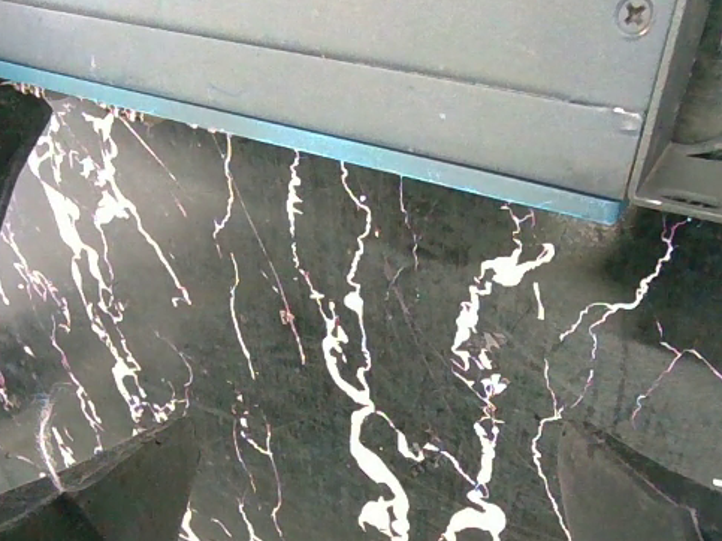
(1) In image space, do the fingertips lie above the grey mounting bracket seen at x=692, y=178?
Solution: no
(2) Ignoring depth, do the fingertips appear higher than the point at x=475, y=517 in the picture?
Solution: yes
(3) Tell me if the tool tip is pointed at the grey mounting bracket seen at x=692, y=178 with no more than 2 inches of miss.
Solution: no
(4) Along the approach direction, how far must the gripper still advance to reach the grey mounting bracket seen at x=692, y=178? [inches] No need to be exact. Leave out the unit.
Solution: 1
